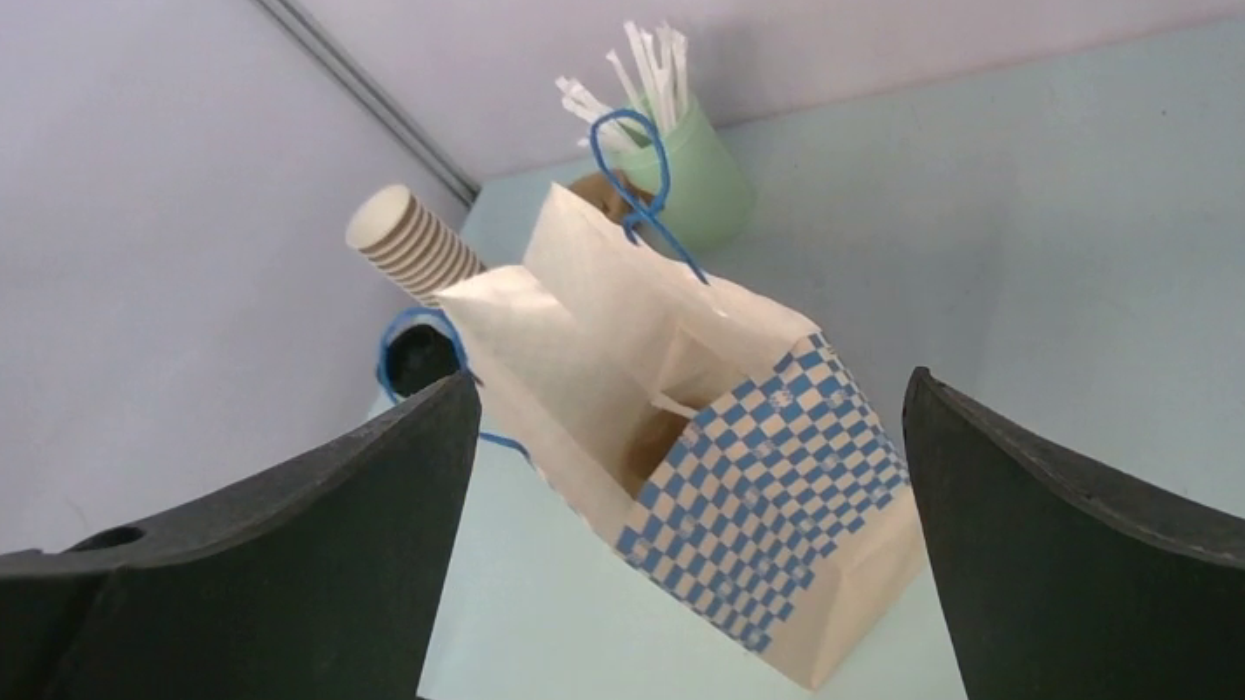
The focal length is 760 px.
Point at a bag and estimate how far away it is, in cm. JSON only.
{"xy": [671, 390], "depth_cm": 68.5}
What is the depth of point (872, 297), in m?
0.707
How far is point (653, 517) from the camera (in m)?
0.358
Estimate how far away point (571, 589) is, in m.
0.680
